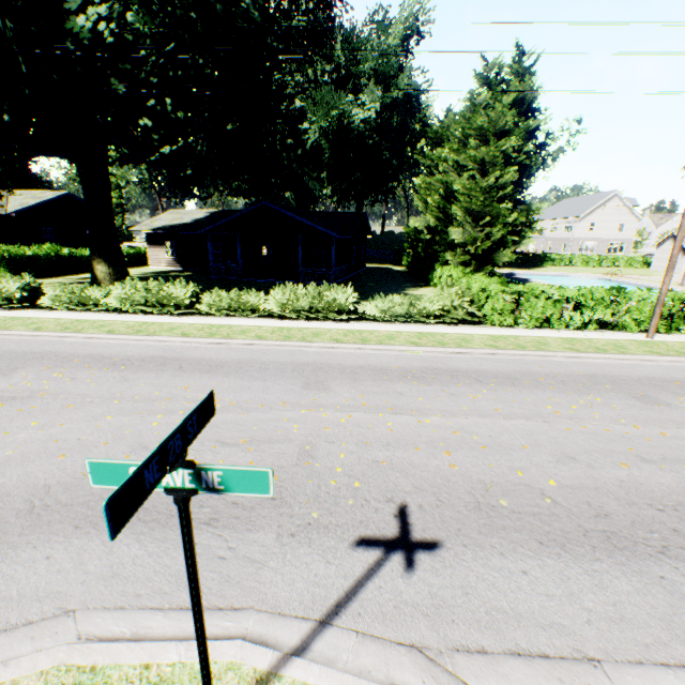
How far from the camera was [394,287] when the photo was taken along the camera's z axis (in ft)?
84.5

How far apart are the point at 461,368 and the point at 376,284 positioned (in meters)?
18.2

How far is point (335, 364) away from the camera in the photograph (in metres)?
9.95

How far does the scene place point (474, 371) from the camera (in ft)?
31.7

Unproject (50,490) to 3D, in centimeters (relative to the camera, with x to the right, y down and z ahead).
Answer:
(-410, 208, 481)

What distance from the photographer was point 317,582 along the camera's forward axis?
143 inches

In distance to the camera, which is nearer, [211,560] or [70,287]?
[211,560]

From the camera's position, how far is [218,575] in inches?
147

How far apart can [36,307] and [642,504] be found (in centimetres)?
2190

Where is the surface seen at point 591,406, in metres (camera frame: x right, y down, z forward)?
(5.66, 1.45, 7.79)

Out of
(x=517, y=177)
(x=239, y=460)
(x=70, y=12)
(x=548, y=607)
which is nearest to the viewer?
(x=548, y=607)

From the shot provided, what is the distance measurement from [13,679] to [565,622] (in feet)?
15.8

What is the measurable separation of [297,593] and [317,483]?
65.4 inches

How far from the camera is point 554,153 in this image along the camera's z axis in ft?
149

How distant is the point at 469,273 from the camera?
64.7 ft

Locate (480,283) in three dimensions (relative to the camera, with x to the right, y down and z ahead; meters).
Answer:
(6.40, -2.76, 15.94)

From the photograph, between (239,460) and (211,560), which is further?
(239,460)

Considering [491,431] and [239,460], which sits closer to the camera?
[239,460]

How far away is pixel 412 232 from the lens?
128ft

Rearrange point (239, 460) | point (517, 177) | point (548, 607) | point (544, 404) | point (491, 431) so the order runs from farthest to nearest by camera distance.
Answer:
point (517, 177) → point (544, 404) → point (491, 431) → point (239, 460) → point (548, 607)

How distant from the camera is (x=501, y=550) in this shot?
408 centimetres

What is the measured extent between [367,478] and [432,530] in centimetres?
121

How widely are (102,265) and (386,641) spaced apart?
2256 centimetres
